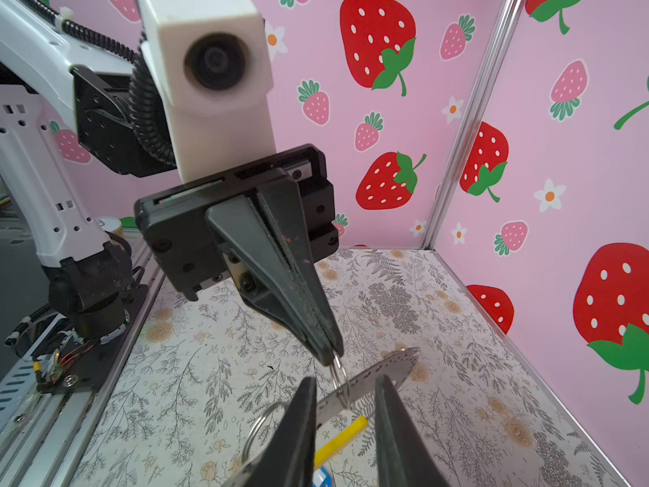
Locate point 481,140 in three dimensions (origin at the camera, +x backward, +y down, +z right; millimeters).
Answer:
(-696, -260, 424)

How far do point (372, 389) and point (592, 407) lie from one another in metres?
0.580

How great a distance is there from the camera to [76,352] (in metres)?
0.435

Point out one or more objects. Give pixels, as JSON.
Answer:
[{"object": "grey ring", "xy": [345, 395]}]

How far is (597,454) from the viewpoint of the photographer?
401 mm

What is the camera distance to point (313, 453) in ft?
0.289

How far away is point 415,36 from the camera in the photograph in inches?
23.81

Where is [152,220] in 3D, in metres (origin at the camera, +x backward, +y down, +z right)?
(-0.129, -0.010, -0.077)

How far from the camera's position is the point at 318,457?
275mm

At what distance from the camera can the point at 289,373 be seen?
46.0cm

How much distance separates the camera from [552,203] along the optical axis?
0.513 metres

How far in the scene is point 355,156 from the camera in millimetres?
725

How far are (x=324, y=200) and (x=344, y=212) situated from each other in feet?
2.075

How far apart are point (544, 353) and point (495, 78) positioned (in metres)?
0.613

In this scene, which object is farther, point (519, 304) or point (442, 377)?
point (519, 304)

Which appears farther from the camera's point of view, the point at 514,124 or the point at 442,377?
the point at 514,124

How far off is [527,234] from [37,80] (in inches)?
30.31

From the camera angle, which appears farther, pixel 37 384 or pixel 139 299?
pixel 139 299
